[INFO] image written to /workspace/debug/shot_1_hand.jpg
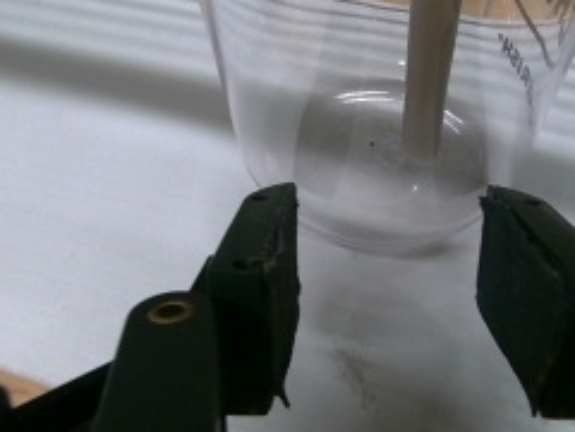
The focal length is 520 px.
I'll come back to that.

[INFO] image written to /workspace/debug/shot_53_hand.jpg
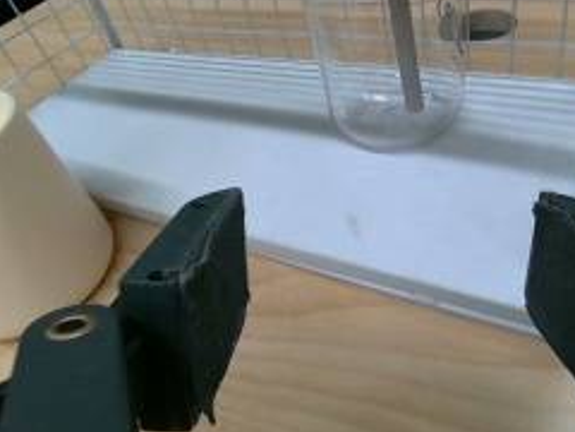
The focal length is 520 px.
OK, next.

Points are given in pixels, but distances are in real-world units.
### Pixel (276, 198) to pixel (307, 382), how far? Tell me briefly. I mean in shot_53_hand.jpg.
About 3.7 in.

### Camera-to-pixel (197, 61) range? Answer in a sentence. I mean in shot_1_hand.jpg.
It's 6.8 in away.

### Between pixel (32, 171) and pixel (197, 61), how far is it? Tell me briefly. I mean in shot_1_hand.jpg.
roughly 2.3 in

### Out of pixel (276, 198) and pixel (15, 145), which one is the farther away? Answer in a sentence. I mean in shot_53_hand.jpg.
That's pixel (276, 198).

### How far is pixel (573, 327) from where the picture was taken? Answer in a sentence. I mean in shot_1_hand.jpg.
It's about 2.6 in away.

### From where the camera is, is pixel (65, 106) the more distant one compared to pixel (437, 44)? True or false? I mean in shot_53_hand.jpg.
true

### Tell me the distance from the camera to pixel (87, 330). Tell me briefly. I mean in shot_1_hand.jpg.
Around 5.0 in.

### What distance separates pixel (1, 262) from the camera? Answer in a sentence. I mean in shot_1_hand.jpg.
I'd estimate 5.5 in.

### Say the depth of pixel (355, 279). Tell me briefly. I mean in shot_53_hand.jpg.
Estimated at 8.9 in.

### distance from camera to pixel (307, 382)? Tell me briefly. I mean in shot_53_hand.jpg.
8.0 in from the camera.

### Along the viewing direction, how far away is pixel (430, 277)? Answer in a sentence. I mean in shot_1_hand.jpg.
It's roughly 4.8 in from the lens.

